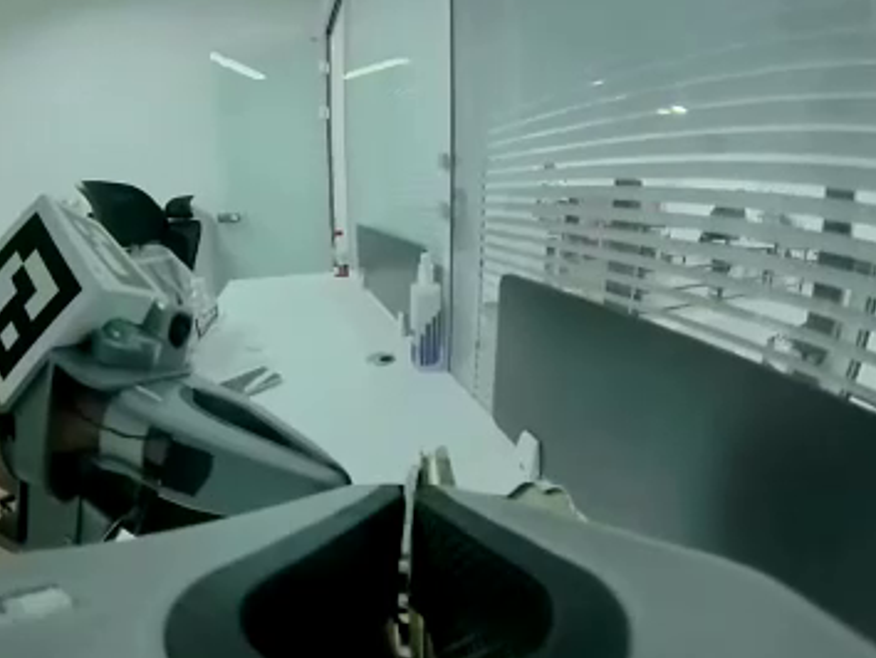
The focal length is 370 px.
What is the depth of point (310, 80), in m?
2.11
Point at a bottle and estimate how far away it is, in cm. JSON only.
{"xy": [426, 325], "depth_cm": 70.2}
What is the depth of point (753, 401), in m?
0.19
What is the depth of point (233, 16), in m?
1.90
